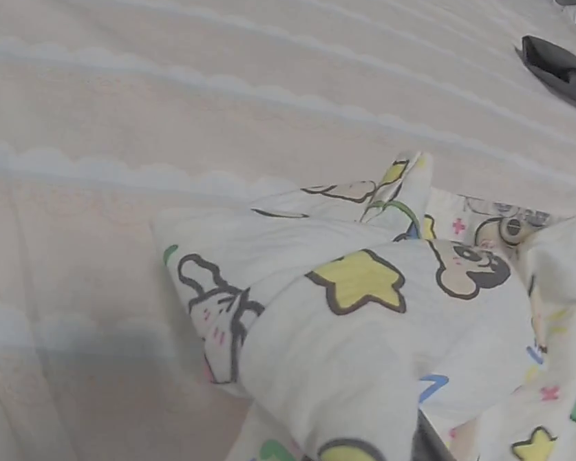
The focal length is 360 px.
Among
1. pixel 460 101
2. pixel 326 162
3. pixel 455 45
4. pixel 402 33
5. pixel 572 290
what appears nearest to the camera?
pixel 572 290

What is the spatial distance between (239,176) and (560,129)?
430 mm

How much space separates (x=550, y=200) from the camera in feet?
0.892

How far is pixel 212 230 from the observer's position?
0.370ft

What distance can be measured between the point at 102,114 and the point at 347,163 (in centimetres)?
14.1

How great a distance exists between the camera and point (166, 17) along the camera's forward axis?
0.762 feet

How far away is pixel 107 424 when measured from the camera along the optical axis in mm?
116

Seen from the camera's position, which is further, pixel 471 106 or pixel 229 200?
pixel 471 106

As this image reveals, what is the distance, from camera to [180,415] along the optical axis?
12.2 centimetres

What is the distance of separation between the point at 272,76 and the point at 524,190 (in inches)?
9.06

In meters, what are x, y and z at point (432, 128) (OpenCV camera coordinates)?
(0.112, -0.082, 0.260)

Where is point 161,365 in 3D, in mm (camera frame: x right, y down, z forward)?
(-49, 50, 130)

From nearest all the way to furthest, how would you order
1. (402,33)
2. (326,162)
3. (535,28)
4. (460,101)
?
(326,162) → (460,101) → (402,33) → (535,28)

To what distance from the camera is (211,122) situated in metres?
0.198

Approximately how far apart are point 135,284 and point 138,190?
4.6 cm

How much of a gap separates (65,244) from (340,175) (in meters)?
0.145

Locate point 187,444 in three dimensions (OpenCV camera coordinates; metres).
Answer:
(-0.039, 0.075, 0.118)

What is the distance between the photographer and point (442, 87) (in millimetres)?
302

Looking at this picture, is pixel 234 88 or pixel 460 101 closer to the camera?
pixel 234 88

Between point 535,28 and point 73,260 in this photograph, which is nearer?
point 73,260

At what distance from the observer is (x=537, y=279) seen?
126 mm

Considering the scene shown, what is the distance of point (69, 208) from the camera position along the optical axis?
151 mm

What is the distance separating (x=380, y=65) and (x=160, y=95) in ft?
0.616
